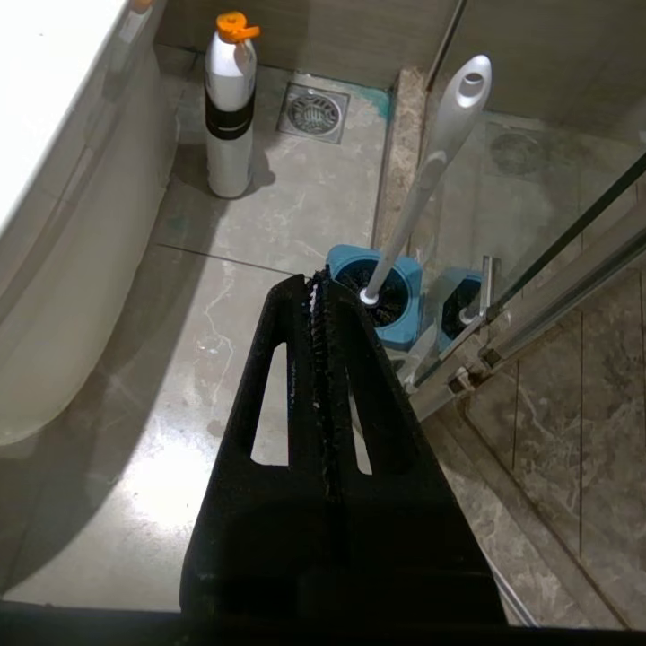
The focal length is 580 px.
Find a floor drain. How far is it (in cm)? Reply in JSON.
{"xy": [311, 115], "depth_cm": 90.3}
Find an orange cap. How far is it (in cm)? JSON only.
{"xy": [236, 32], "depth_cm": 59.1}
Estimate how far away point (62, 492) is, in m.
0.68
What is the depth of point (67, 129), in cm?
38.2
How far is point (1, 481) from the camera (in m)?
0.68
